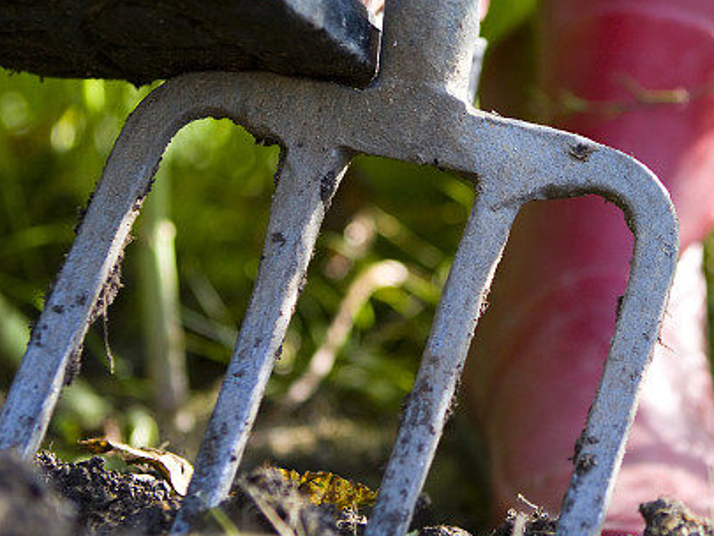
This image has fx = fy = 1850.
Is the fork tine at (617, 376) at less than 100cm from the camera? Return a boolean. True
